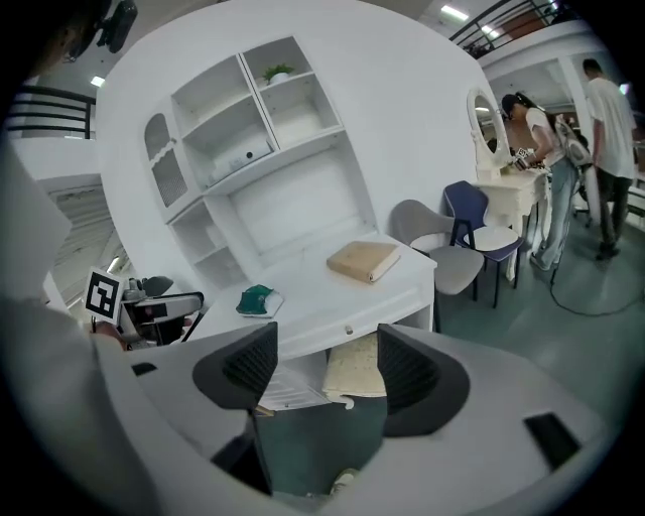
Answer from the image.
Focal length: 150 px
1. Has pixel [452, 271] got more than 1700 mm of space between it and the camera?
no
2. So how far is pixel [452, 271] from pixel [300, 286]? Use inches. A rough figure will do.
A straight line from pixel [452, 271] to pixel [300, 286] would be 34 in long.
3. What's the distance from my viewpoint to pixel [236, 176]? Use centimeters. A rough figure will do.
In this image, the depth of pixel [236, 176] is roughly 60 cm.
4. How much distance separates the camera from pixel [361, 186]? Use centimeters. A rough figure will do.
From the lens, pixel [361, 186] is about 73 cm away.
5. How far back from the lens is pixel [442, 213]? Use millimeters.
The distance from the camera to pixel [442, 213] is 1032 mm.
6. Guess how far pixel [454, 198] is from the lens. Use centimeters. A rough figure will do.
The distance from the camera to pixel [454, 198] is 93 cm.
